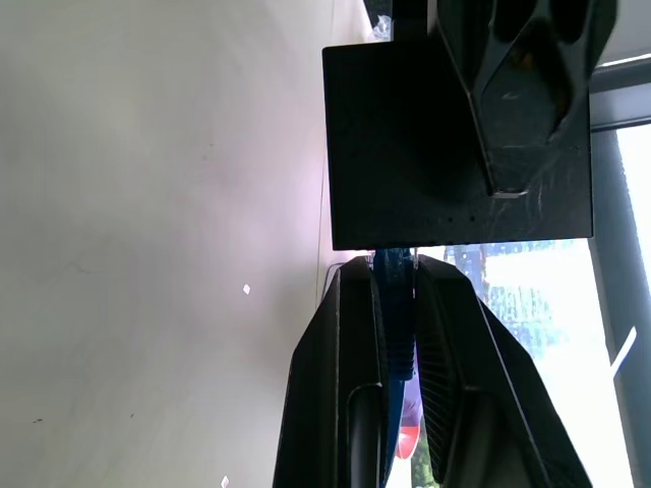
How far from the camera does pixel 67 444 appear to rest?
13.3 centimetres

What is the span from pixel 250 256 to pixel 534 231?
20.5 cm

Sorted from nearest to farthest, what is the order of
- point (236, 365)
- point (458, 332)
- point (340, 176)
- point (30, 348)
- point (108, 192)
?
point (458, 332) → point (340, 176) → point (30, 348) → point (108, 192) → point (236, 365)

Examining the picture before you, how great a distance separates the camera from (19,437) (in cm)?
11.9

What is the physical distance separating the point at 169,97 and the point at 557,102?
18.2 centimetres

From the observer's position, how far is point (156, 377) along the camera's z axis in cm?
17.4

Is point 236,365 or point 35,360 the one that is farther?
point 236,365

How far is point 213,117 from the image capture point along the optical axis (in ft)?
0.76

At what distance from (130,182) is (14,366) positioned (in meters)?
0.08

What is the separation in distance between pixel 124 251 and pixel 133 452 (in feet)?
0.27

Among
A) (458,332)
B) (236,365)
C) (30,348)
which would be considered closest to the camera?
(458,332)

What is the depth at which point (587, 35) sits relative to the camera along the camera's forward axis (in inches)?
2.46

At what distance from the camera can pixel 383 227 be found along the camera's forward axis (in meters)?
0.08

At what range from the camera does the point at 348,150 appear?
0.09m

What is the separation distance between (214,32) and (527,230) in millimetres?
228

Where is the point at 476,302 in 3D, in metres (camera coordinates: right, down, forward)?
(0.028, 0.011, 0.072)

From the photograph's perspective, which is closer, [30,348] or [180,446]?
[30,348]

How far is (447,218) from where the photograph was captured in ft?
0.27

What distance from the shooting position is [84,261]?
0.485 feet

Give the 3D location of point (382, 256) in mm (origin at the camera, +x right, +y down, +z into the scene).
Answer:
(14, 3, 89)

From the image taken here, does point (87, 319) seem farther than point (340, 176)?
Yes

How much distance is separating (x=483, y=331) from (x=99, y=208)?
14.8 cm

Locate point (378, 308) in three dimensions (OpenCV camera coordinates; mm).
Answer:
(11, 12, 76)
